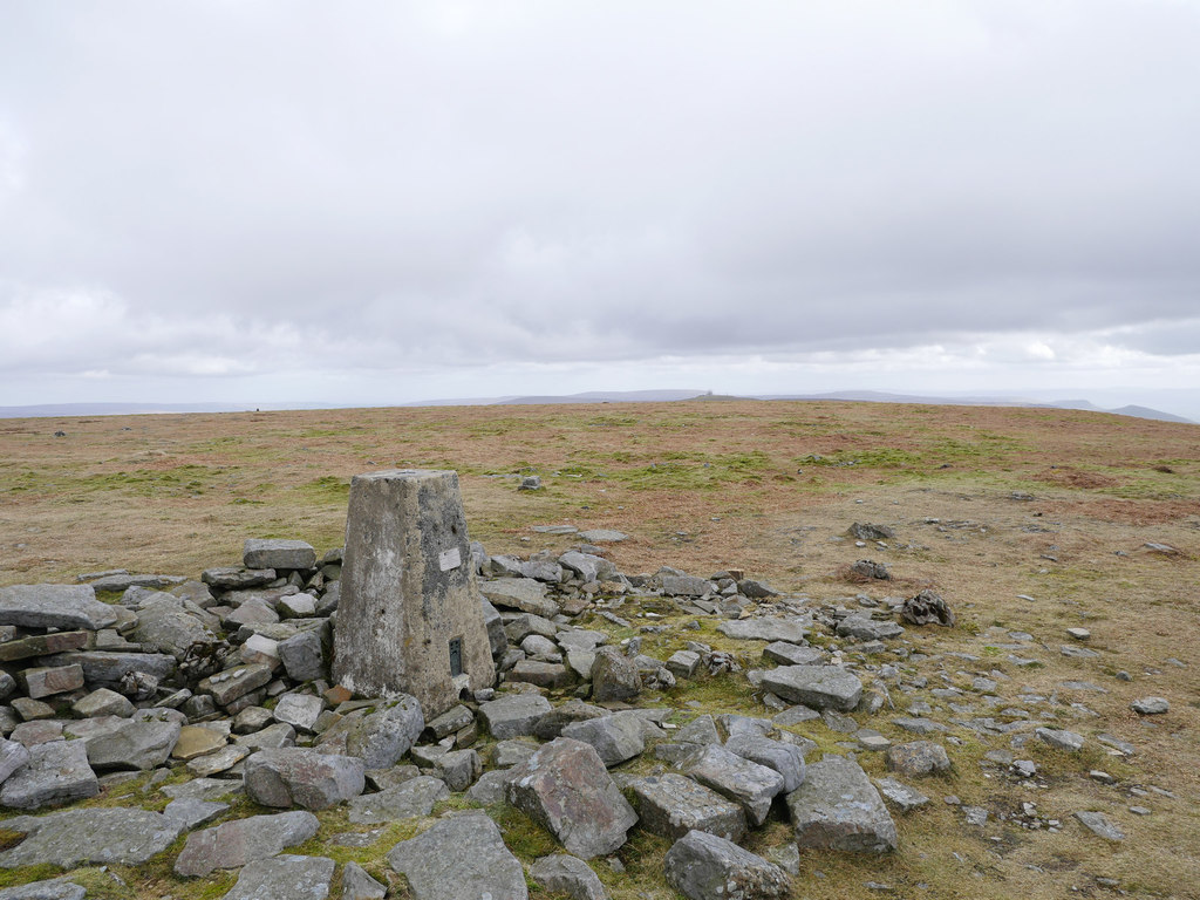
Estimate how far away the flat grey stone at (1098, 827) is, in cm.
459.8
